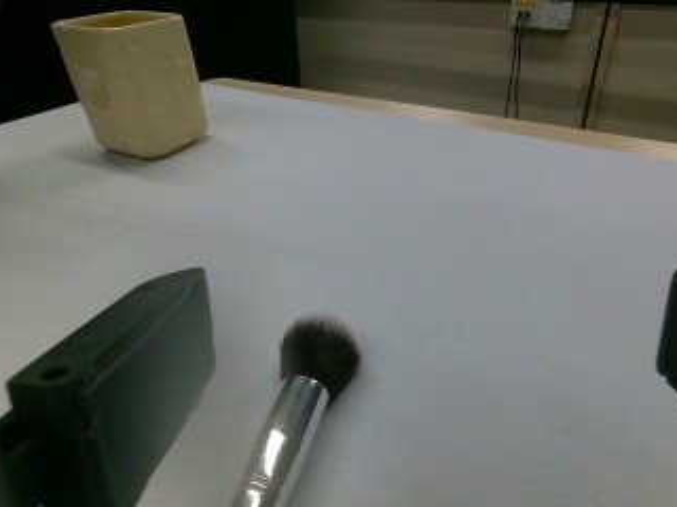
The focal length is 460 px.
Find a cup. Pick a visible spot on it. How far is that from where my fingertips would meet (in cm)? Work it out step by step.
Where the fingertips would meet: at (429, 279), depth ≈ 11.2 cm
Cup: at (127, 53), depth ≈ 35.6 cm
Forward = object depth - fingertip depth = 35.6 - 11.2 = 24.4 cm
Right of the fingertips ≈ -21.5 cm
Down from the fingertips ≈ -16.2 cm
Straight-line distance = sqrt(forward^2 + right^2 + down^2) = sqrt(24.4^2 + (-21.5)^2 + (-16.2)^2) = 36.3 cm
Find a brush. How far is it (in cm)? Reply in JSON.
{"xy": [320, 353], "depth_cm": 19.0}
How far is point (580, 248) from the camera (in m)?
0.278
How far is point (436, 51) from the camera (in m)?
1.513
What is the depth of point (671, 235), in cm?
28.6
